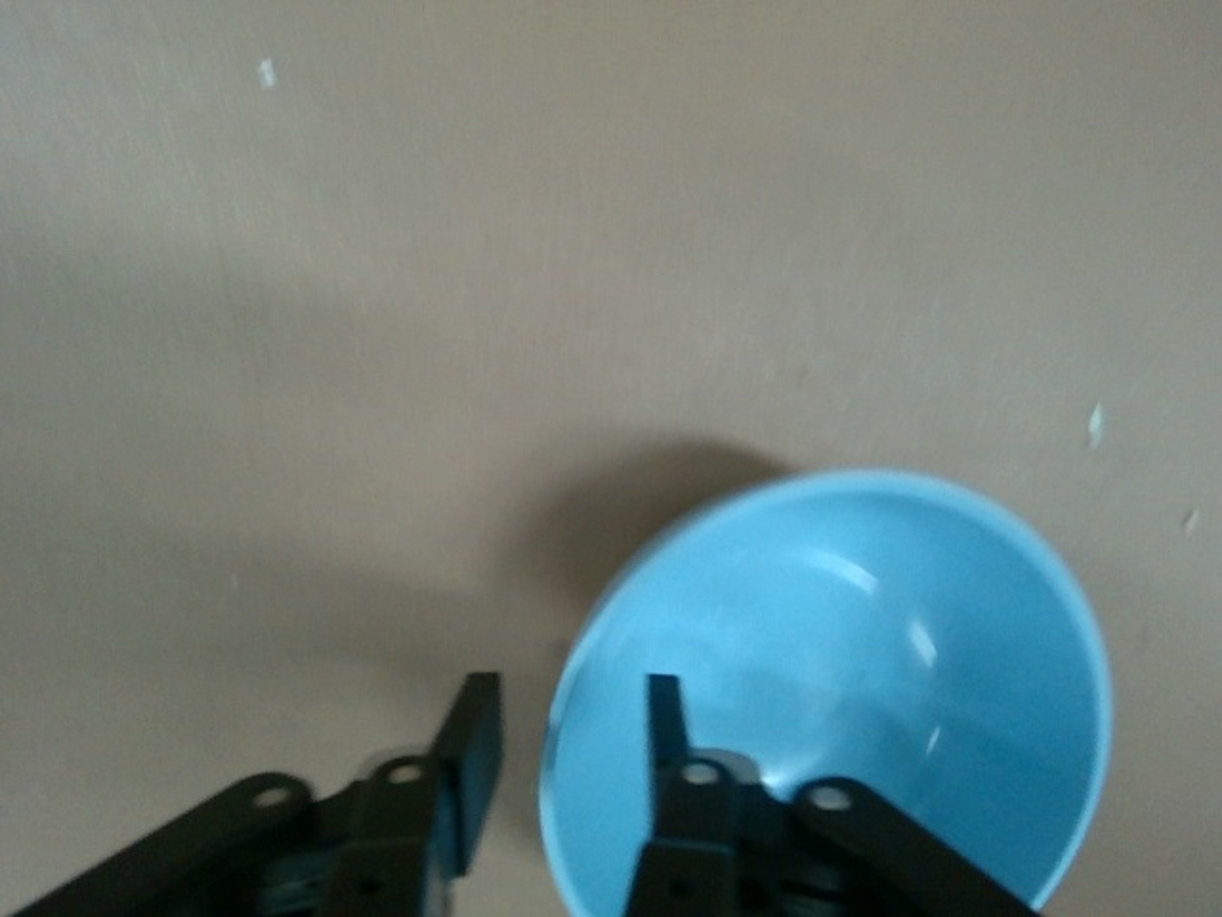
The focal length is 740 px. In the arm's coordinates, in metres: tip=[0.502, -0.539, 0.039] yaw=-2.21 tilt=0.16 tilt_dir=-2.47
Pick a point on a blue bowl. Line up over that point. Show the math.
Blue bowl: pixel (860, 667)
Going straight down, the gripper lands at: (567, 728)
Error right in the image ≈ 0.082 m
Error up in the image ≈ 0.001 m
Image right, in the arm's axes = (cos(yaw), sin(yaw)) = (cos(-2.21), sin(-2.21)) = (-0.597, -0.803)
Image up, in the arm's axes = (-sin(yaw), cos(yaw)) = (0.803, -0.597)
Move = error right * image right + error up * image up = 0.082 * (-0.597, -0.803) + 0.001 * (0.803, -0.597) = (-0.048, -0.066) m
Target = tip + move = (0.502, -0.539) + (-0.048, -0.066) = (0.454, -0.605) m
Distance to move = sqrt((-0.048)^2 + (-0.066)^2) = 0.082 m
Lined up before moving (within 0.02 m)? 0.082 >= 0.02, so no
